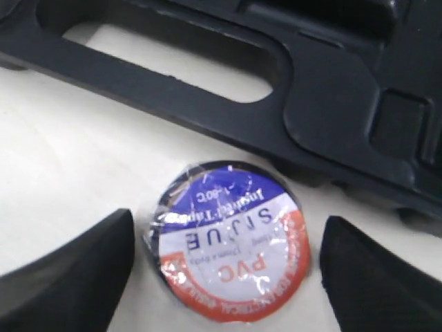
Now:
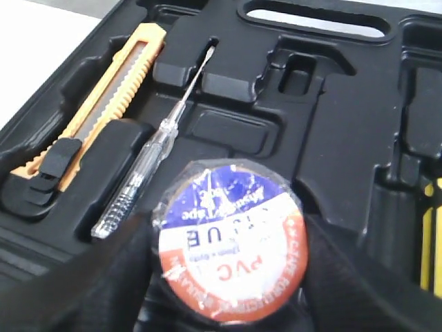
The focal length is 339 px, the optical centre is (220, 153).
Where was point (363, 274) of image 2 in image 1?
on the gripper
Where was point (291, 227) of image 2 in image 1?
moved
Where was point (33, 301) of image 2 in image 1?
on the gripper
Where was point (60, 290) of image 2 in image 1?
on the gripper
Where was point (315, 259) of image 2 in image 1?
on the gripper
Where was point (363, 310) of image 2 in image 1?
on the gripper
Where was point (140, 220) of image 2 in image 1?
on the gripper
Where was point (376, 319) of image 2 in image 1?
on the gripper
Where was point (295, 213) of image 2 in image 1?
moved
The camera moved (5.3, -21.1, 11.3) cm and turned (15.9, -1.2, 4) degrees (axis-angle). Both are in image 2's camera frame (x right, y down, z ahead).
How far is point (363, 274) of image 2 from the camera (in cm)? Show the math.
Same point in image 1: it moves with the camera, so can't triangulate
Estimated depth ~ 7.8 cm
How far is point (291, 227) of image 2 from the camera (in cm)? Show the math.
Same point in image 1: it moved, so can't triangulate
Estimated depth ~ 10.1 cm
